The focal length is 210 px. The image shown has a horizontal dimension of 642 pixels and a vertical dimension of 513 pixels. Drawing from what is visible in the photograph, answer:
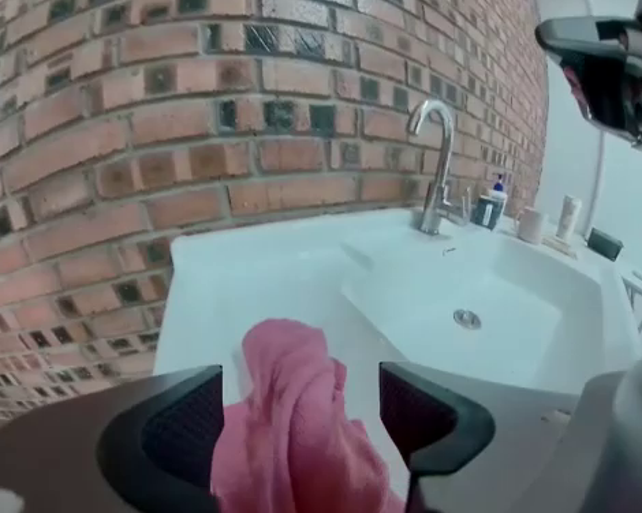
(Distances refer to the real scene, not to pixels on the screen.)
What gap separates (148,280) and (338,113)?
17.07 inches

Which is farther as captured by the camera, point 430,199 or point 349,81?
point 430,199

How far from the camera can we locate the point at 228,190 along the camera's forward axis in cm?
29.4

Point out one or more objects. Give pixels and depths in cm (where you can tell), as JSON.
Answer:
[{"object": "chrome faucet", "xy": [433, 203], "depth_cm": 42.5}, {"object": "pink cloth", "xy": [290, 449]}, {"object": "basin", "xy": [465, 313], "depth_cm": 40.8}]

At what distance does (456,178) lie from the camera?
53.7 centimetres

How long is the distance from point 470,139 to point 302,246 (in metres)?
0.596

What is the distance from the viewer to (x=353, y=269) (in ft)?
1.082

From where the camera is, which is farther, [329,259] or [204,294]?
[329,259]

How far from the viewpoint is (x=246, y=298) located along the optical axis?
25.1cm

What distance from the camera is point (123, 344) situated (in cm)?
29.0

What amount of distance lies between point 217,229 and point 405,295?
1.154ft

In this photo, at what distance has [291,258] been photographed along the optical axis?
13.62 inches

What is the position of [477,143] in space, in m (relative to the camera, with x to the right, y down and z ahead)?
(0.489, -0.353, 0.526)

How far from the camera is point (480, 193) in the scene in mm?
629

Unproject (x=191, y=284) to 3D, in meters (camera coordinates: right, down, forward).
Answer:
(-0.173, 0.037, 0.245)

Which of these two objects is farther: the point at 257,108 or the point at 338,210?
the point at 338,210

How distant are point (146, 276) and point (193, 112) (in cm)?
26.9

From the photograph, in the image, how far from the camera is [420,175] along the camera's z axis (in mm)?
463
